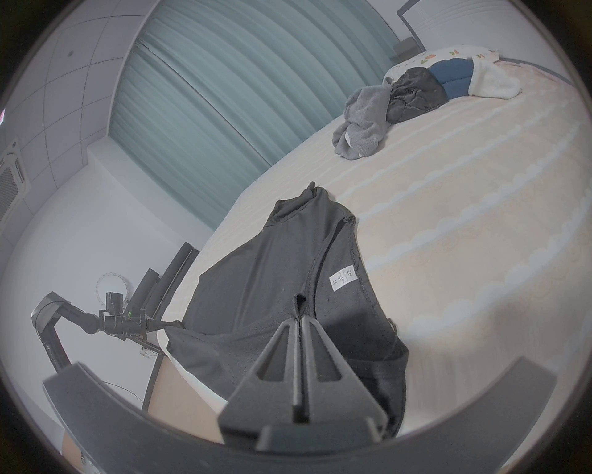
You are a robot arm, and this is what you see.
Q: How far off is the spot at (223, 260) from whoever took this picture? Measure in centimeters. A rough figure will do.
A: 50
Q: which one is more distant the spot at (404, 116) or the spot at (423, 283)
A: spot at (404, 116)
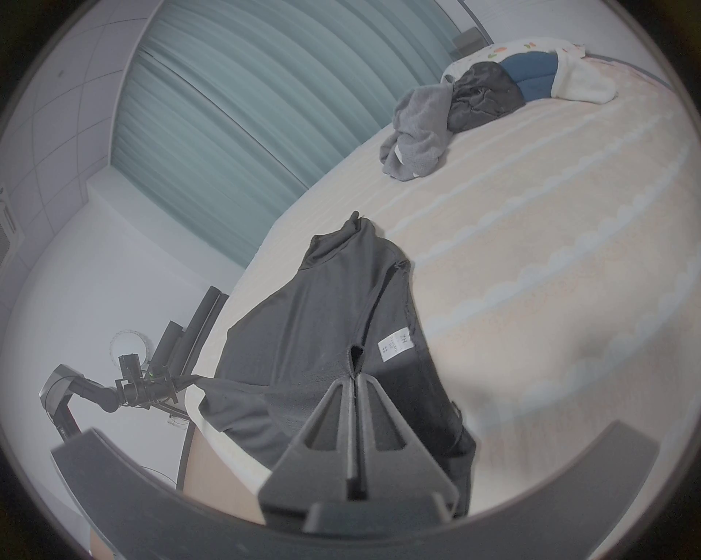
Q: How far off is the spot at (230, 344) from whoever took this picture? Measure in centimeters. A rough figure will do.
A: 48
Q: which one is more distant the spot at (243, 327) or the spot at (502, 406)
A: spot at (243, 327)
